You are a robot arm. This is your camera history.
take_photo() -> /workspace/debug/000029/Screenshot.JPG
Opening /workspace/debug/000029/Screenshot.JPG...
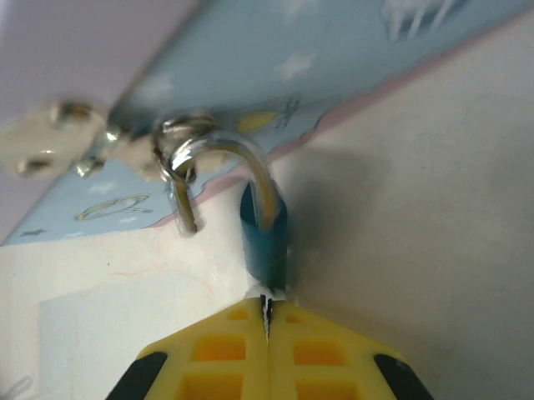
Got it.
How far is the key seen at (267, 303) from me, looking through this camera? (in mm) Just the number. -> 87
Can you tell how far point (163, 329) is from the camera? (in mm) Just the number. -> 145
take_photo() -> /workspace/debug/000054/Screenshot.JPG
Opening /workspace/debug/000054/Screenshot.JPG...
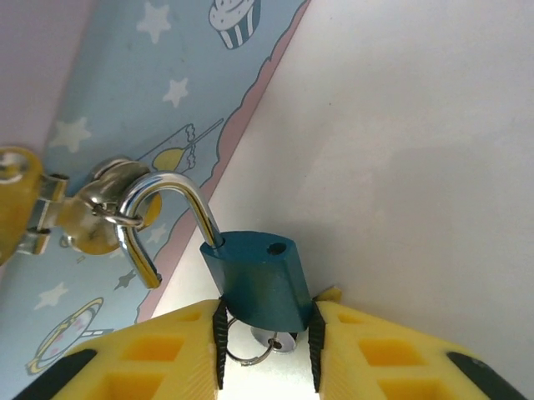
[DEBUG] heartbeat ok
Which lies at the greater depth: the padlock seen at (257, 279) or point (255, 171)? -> point (255, 171)
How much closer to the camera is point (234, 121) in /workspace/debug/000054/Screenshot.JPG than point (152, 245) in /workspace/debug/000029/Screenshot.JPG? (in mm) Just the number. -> 53
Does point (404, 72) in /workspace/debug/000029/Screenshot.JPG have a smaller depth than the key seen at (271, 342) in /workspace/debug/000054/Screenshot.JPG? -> yes
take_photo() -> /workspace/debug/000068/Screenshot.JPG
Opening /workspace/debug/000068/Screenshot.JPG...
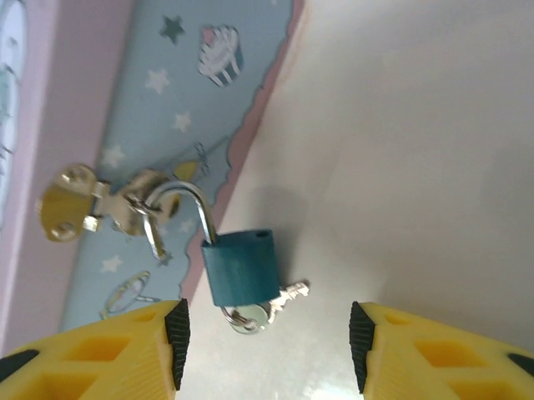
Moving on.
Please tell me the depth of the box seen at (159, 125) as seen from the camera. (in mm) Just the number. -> 93
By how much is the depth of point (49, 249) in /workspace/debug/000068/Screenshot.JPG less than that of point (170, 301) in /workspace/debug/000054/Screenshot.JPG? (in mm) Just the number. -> 34
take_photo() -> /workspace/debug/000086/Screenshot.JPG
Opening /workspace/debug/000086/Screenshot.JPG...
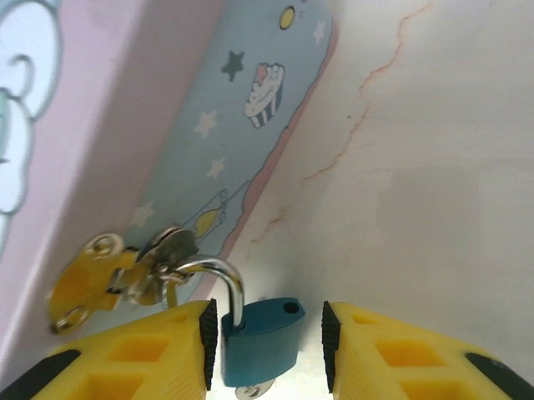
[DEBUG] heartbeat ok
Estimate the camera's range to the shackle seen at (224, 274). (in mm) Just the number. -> 88
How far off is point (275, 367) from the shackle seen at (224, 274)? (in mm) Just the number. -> 37
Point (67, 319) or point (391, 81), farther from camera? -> point (391, 81)
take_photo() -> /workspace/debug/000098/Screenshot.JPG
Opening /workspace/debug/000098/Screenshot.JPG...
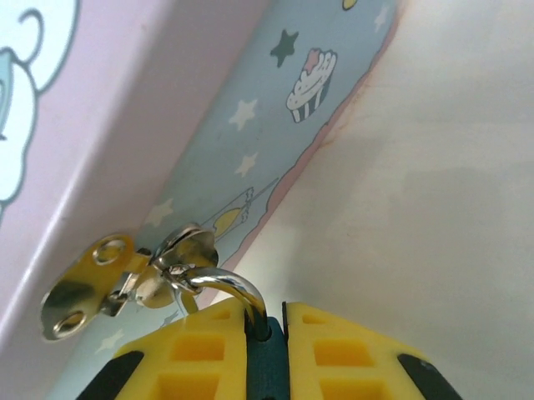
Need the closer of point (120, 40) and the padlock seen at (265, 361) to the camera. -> point (120, 40)
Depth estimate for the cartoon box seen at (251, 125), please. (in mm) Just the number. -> 67
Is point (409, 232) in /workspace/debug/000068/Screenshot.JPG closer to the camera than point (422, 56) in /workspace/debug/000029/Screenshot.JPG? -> no
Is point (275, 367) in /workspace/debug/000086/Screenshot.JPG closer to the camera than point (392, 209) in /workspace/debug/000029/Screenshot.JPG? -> no
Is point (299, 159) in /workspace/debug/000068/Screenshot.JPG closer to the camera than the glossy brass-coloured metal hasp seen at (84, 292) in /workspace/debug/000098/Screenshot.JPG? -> no
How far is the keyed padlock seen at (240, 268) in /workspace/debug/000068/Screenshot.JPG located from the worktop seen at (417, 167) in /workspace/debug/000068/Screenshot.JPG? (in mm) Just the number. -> 62
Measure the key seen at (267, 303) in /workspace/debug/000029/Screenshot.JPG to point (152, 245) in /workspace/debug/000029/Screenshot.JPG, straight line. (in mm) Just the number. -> 79
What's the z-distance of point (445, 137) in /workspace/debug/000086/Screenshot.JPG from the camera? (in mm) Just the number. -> 93
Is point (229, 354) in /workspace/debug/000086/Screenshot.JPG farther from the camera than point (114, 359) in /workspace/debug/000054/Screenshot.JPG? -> yes
